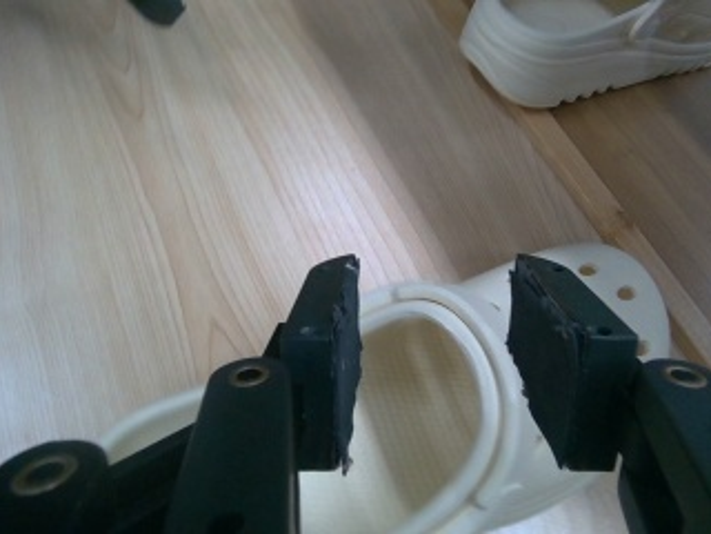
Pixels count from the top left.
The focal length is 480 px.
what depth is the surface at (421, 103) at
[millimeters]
about 327 mm
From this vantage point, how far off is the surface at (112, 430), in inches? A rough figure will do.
about 9 in
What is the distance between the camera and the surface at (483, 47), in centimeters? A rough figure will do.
about 30 cm
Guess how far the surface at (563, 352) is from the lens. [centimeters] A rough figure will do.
about 8 cm
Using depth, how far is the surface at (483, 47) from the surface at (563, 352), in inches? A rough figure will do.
about 11 in
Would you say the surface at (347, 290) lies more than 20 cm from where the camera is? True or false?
false
